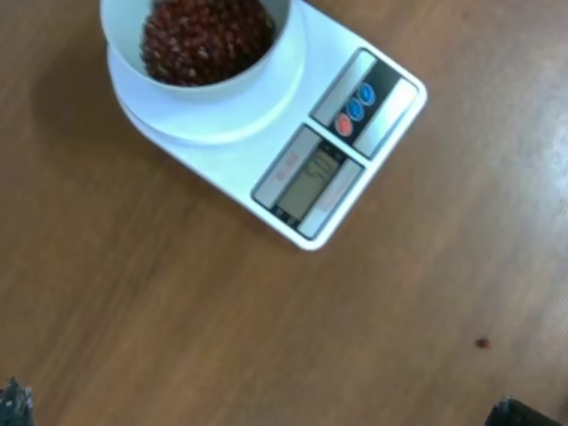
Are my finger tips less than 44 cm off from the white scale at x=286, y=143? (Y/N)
Y
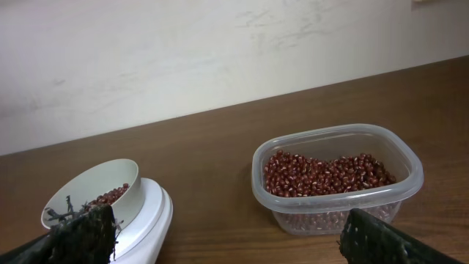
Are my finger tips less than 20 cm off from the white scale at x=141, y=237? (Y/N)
N
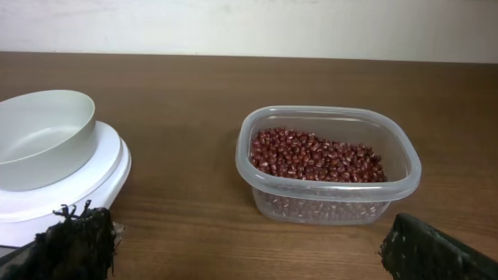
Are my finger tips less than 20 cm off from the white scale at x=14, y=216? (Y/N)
N
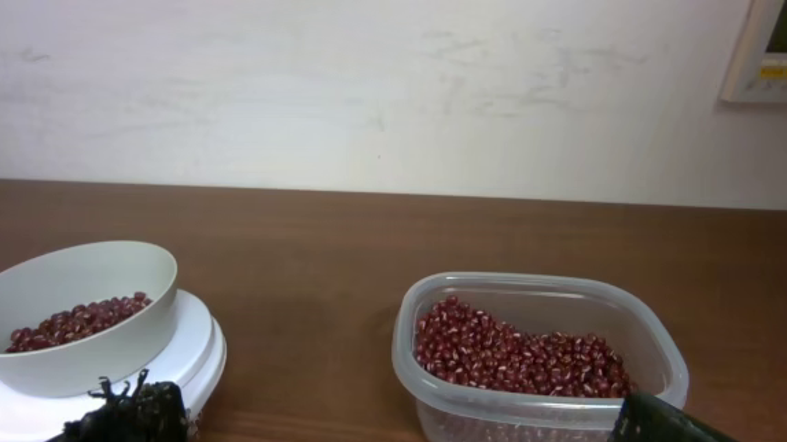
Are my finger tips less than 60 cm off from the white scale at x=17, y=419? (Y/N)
Y
